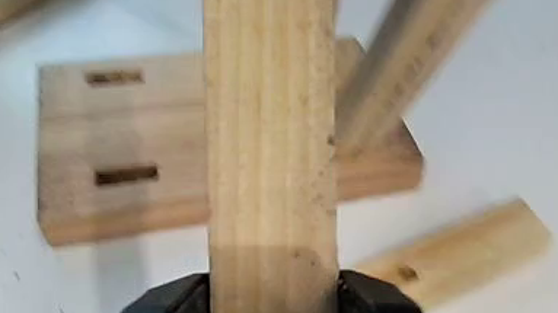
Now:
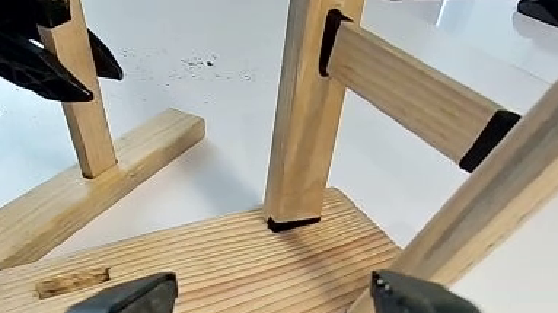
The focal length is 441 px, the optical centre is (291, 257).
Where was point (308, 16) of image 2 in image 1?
out of view
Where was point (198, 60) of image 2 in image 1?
out of view
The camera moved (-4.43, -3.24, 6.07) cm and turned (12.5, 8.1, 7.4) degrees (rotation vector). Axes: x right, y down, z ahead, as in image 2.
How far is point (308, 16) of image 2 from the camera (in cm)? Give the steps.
Same point in image 1: out of view, so can't triangulate
Depth by eye ~ 21.1 cm
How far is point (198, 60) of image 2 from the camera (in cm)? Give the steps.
Same point in image 1: out of view, so can't triangulate
Depth by eye ~ 48.3 cm
